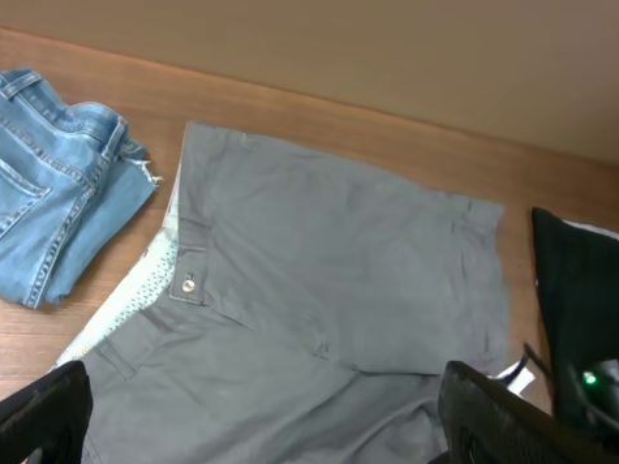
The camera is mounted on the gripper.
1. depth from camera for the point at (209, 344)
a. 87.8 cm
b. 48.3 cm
b
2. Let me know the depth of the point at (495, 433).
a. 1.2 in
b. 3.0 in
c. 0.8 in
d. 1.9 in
b
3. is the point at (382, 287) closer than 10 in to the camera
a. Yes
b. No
b
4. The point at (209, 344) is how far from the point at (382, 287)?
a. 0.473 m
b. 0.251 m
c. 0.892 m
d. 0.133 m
b
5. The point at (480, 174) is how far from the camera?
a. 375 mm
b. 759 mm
b
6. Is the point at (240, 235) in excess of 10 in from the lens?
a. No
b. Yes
b
